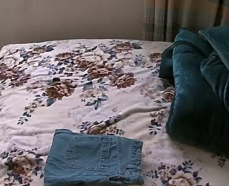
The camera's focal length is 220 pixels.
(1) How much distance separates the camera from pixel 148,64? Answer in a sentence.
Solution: It's 134 centimetres away.
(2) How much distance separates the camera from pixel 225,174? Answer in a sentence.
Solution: It's 76 centimetres away.
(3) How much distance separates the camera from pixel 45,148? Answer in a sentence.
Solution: It's 80 centimetres away.
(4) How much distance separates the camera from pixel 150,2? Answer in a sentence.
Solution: It's 163 centimetres away.
